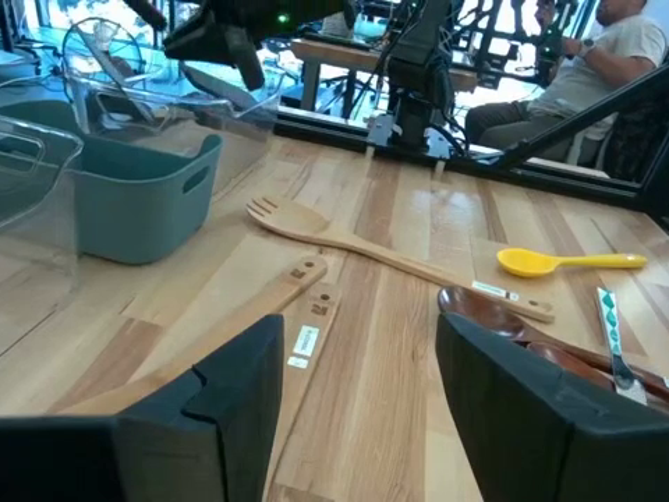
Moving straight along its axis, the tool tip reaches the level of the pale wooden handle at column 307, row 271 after 26 centimeters.
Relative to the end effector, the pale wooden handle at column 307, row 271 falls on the left.
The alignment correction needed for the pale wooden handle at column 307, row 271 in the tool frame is 2 centimeters to the left and 9 centimeters down.
